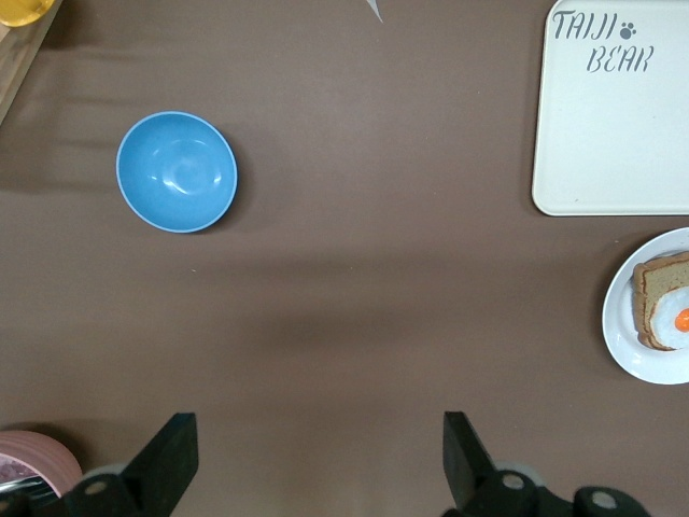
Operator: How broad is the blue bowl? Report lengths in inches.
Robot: 5.2
